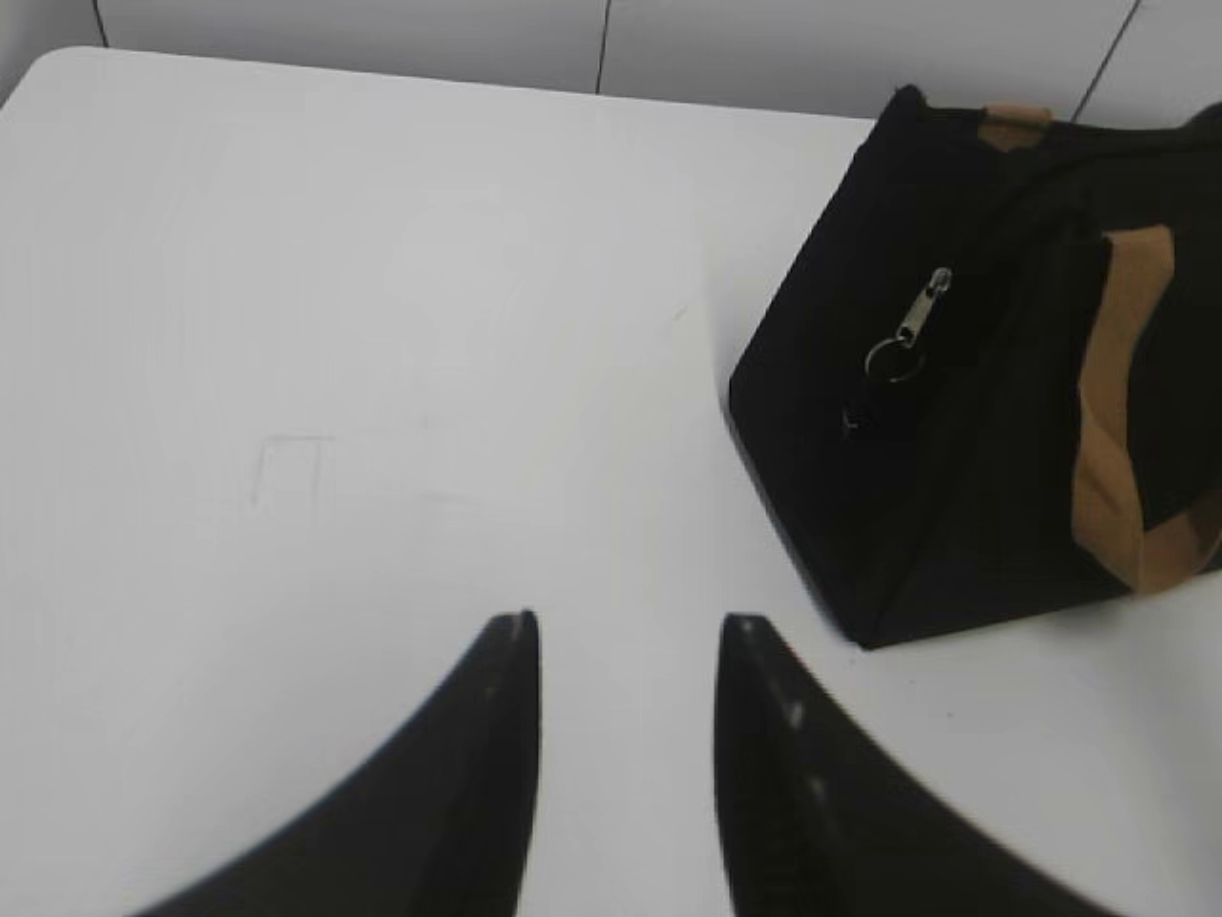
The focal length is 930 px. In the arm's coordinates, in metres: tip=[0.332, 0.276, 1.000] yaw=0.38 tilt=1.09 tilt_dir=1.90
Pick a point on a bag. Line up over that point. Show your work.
Bag: at (978, 386)
Going straight down, the gripper lands: below the image
Offset right in the image ≈ 0.134 m
Offset up in the image ≈ 0.173 m
Image right, in the arm's axes = (cos(yaw), sin(yaw)) = (cos(0.38), sin(0.38)) = (0.929, 0.371)
Image up, in the arm's axes = (-sin(yaw), cos(yaw)) = (-0.371, 0.929)
Move = offset right · image right + offset up · image up = 0.134 · (0.929, 0.371) + 0.173 · (-0.371, 0.929) = (0.060, 0.210) m
Target = tip + move = (0.332, 0.276) + (0.060, 0.210) = (0.392, 0.486) m
Distance to move = √(0.060² + 0.210²) = 0.218 m
Lined up before the move (within 0.02 m)? 0.218 ≥ 0.02, so no
